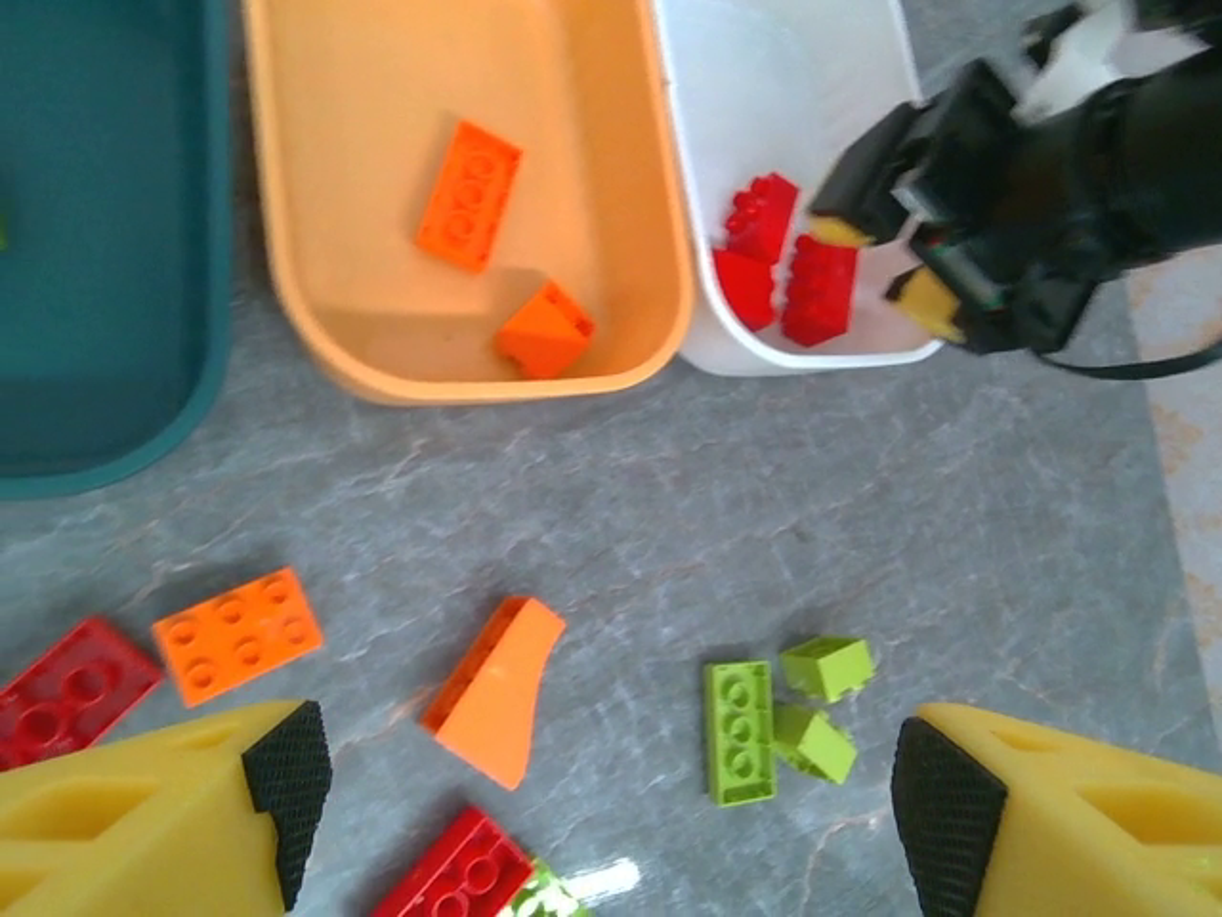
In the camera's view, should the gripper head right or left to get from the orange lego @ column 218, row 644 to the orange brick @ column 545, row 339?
Right.
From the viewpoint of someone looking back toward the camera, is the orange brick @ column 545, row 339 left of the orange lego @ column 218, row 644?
Yes.
